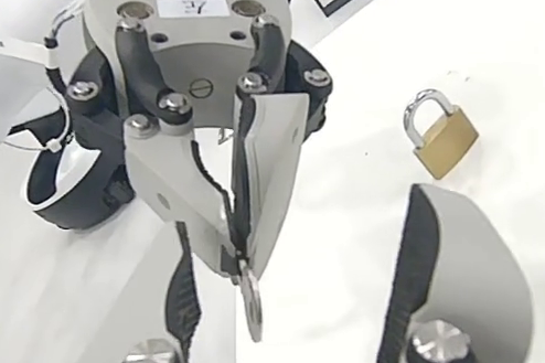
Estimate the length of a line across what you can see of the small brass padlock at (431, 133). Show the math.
Real size ≈ 4.2 cm
Edges: (414, 151), (459, 107)
Size in pixels = √((459 − 414)² + (151 − 107)²) = 63 px
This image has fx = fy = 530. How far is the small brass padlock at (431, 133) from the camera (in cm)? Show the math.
Depth = focal length × real size ÷ size in pixels = 530 × 4.2 ÷ 63 = 35.3 cm
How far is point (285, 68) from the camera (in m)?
0.180
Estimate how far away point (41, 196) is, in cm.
211.4
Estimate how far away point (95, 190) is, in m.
1.915
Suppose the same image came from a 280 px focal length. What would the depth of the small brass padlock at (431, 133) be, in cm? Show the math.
Depth = focal length × real size ÷ size in pixels = 280 × 4.2 ÷ 63 = 18.7 cm
